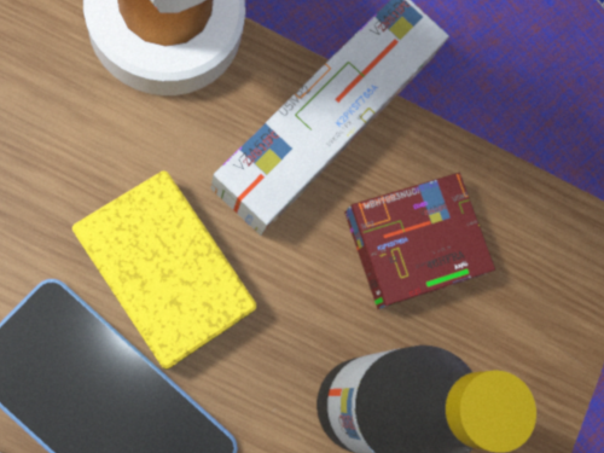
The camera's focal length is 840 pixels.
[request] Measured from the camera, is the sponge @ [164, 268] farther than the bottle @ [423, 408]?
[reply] yes
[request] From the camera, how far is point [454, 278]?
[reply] 536 mm
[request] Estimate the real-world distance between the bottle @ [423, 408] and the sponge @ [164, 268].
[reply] 210 mm
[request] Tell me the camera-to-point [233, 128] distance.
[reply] 561 mm
